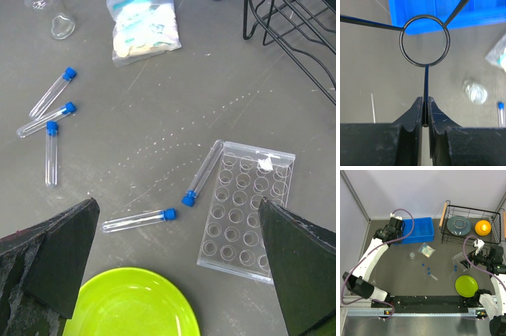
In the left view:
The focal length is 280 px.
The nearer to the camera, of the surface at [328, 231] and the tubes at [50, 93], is the surface at [328, 231].
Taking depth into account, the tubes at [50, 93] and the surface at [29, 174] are 12cm apart.
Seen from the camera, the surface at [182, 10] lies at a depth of 39cm.
